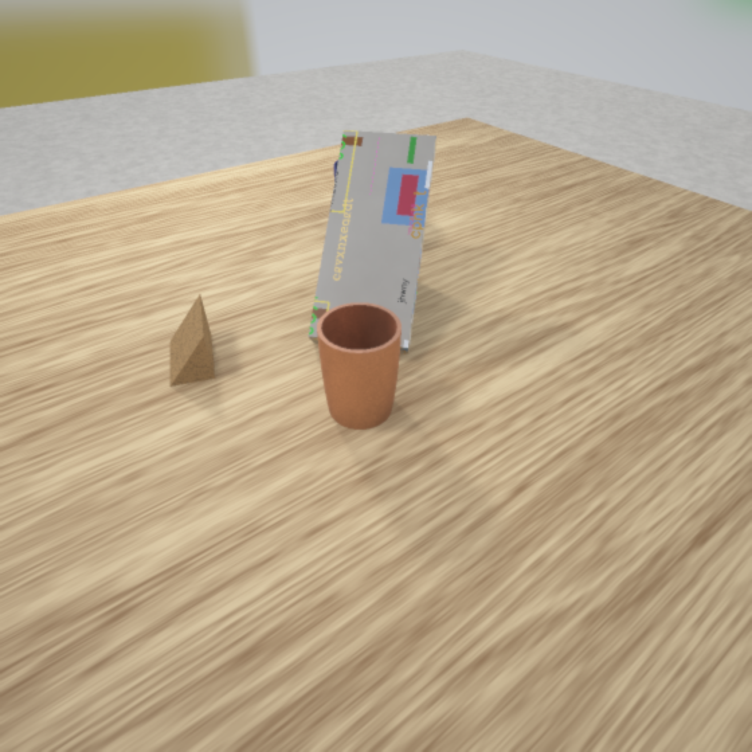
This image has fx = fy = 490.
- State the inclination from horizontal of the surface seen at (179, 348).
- around 51°
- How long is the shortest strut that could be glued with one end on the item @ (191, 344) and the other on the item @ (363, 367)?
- around 11 centimetres
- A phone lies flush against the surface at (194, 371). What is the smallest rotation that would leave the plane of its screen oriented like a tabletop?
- around 90°
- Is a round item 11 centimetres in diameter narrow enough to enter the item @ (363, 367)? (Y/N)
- N
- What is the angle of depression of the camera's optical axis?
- around 42°
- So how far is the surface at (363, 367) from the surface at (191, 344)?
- around 19 centimetres
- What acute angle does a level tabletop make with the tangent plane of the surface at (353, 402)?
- around 87°
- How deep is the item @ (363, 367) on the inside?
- around 9 centimetres
